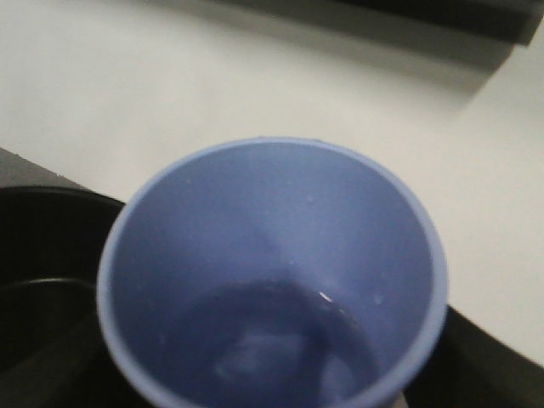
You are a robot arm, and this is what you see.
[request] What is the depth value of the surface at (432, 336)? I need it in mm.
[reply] approx. 80 mm
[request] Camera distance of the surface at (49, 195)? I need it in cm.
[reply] approx. 31.2 cm
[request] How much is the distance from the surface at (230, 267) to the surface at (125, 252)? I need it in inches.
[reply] approx. 1.8 in
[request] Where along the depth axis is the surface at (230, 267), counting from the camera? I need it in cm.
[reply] approx. 14.5 cm
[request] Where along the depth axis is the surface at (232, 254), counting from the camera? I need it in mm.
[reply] approx. 145 mm
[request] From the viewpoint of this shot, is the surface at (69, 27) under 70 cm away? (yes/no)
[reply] yes
